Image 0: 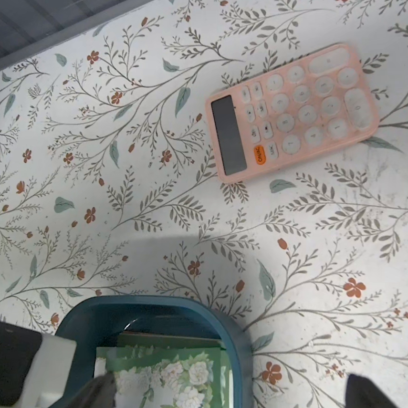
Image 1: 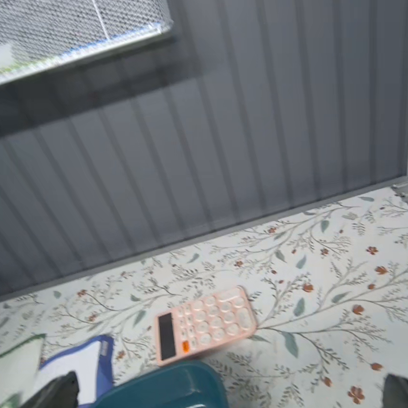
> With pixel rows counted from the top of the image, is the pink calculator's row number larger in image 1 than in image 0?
yes
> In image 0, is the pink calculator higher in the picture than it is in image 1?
yes
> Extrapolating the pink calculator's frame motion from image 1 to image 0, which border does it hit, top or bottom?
top
